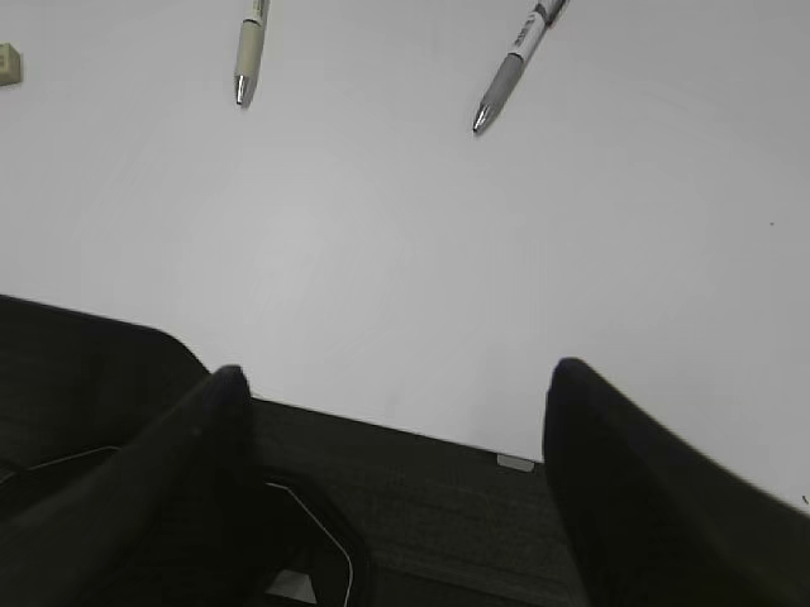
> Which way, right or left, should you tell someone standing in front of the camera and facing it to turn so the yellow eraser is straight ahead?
right
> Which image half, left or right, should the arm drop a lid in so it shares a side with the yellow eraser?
left
